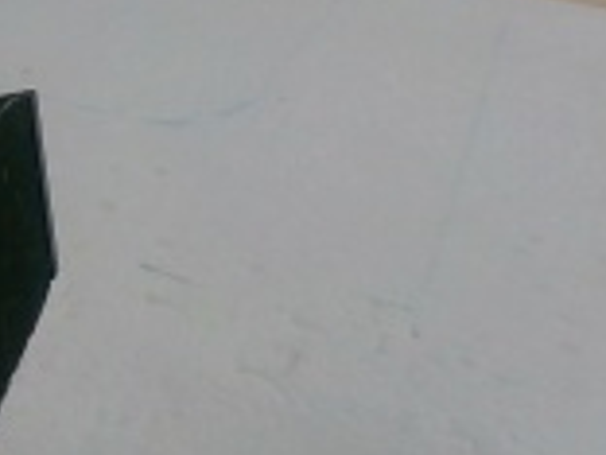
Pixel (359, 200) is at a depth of 23.8 centimetres.
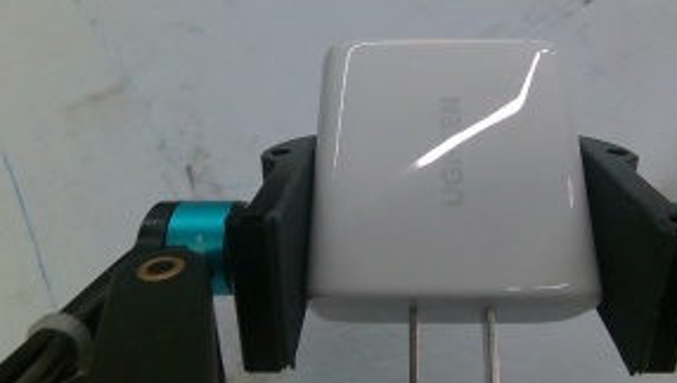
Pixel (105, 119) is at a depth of 22.1 centimetres.
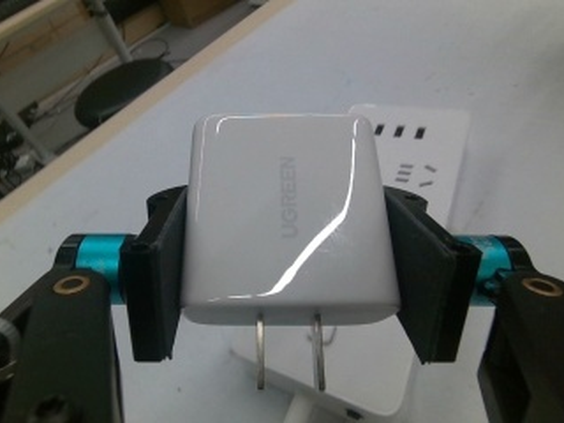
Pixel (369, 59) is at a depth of 40.7 centimetres.
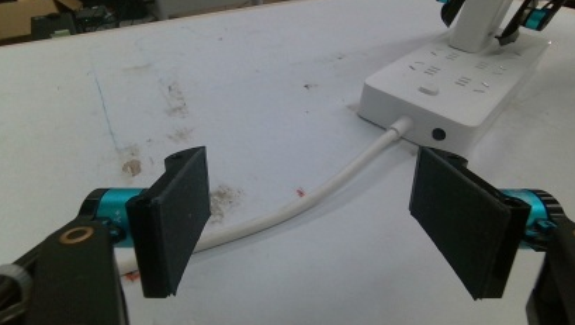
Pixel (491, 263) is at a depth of 7.3 centimetres.
